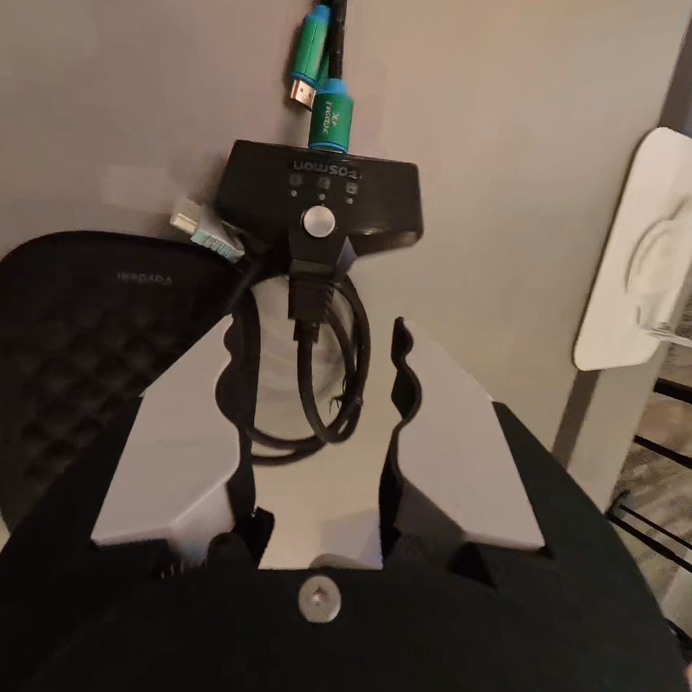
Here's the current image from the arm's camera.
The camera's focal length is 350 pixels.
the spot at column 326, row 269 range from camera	16.0 centimeters
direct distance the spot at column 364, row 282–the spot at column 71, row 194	16.6 centimeters
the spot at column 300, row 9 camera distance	18.0 centimeters
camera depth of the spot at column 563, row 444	43.9 centimeters
